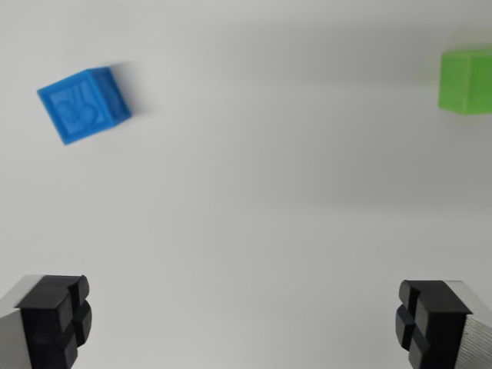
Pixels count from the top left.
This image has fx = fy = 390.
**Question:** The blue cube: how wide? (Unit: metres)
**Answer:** Maybe 0.071 metres.

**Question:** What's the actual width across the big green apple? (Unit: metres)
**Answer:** There isn't a big green apple in this view.

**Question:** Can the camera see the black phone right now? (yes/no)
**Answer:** No.

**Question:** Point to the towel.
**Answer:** I can't see the towel here.

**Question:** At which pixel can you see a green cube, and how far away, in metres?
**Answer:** column 468, row 81, 0.344 metres

